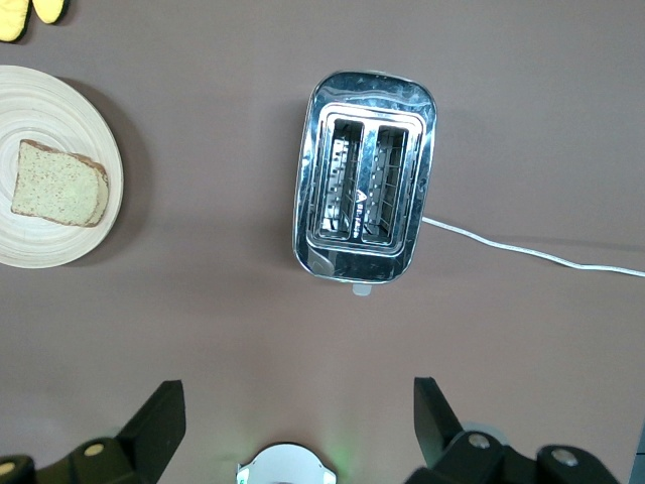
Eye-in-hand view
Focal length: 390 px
> I want to know how far the spot at pixel (452, 374) is from the camera. I need it in cm.
71.3cm
> Tell me how far into the scene the spot at pixel (483, 308) sits, measured from the camera. I need it in cm.
68.6cm
> what depth is the spot at pixel (174, 183) at
I need it in cm.
63.6cm
> the depth at the spot at pixel (18, 387)? I need it in cm.
70.7cm
